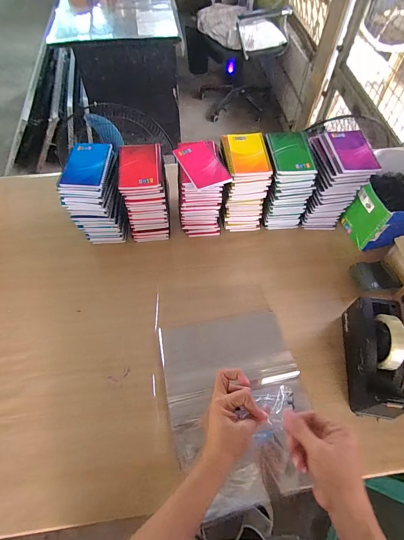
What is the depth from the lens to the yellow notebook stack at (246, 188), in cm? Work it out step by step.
Opposite edges: (246, 133), (250, 231)
Physical size parallel to the image plane ≈ 24.0 cm
Size in the image = sqrt((250 - 246)^2 + (231 - 133)^2) = 98 px
Focal length ≈ 290 px
Depth = focal length * physical size / size in the image = 290 * 24.0 / 98 = 71.0 cm
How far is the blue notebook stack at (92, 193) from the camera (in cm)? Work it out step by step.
Opposite edges: (81, 143), (99, 243)
Physical size parallel to the image plane ≈ 24.1 cm
Size in the image = sqrt((99 - 81)^2 + (243 - 143)^2) = 102 px
Depth = focal length * physical size / size in the image = 290 * 24.1 / 102 = 68.5 cm
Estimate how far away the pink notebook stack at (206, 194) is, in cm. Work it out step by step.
Opposite edges: (200, 141), (209, 235)
Physical size parallel to the image plane ≈ 22.6 cm
Size in the image = sqrt((209 - 200)^2 + (235 - 141)^2) = 94 px
Depth = focal length * physical size / size in the image = 290 * 22.6 / 94 = 69.7 cm
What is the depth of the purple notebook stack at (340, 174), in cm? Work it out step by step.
Opposite edges: (332, 131), (332, 229)
Physical size parallel to the image plane ≈ 24.6 cm
Size in the image = 229 - 131 = 98 px
Depth = focal length * physical size / size in the image = 290 * 24.6 / 98 = 72.8 cm
